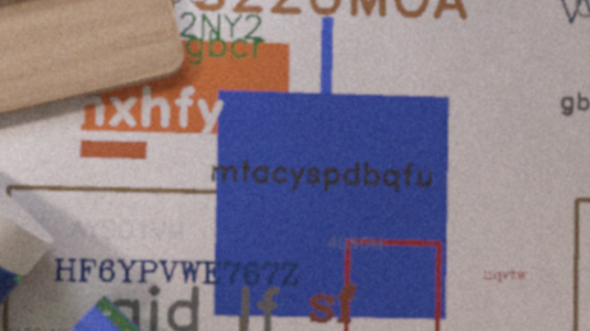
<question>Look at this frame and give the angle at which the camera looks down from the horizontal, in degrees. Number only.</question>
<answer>81</answer>
